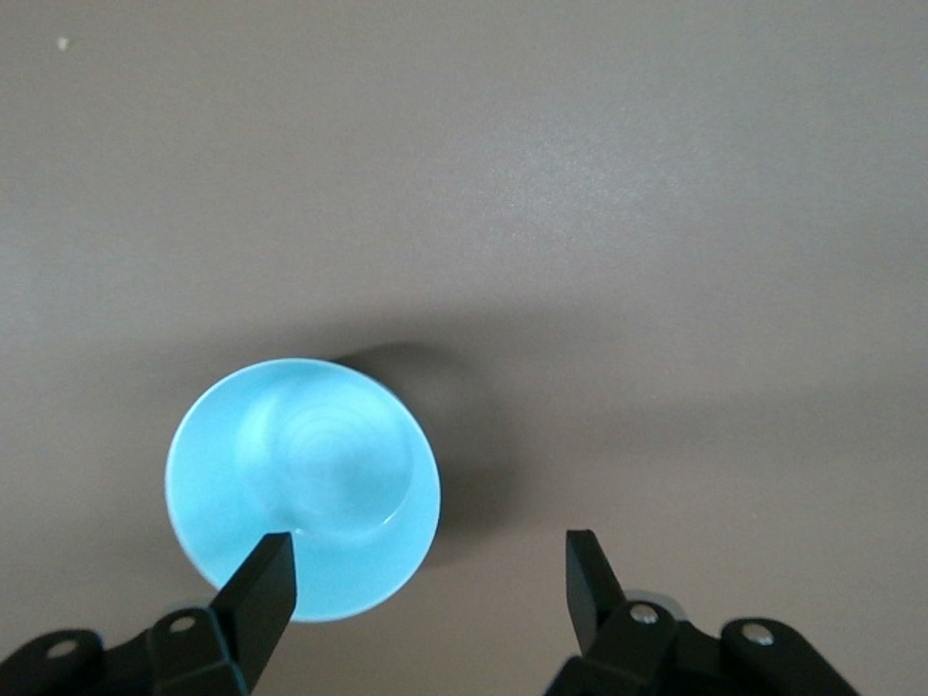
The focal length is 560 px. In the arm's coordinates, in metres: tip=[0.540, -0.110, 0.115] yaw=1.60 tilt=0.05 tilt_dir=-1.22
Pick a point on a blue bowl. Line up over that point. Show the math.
Blue bowl: pixel (297, 445)
Spot straight below the gripper: (455, 437)
Offset right in the picture ≈ -0.079 m
Offset up in the picture ≈ -0.004 m
Picture right, in the arm's axes = (cos(yaw), sin(yaw)) = (cos(1.60), sin(1.60)) = (-0.029, 1.000)
Picture up, in the arm's axes = (-sin(yaw), cos(yaw)) = (-1.000, -0.029)
Move = offset right × picture right + offset up × picture up = -0.079 × (-0.029, 1.000) + (-0.004) × (-1.000, -0.029) = (0.006, -0.079) m
New position = tip + move = (0.540, -0.110) + (0.006, -0.079) = (0.546, -0.189) m
Length of the move = √(0.006² + (-0.079)²) = 0.079 m
Already lined up (within 0.02 m)? 0.079 ≥ 0.02, so no
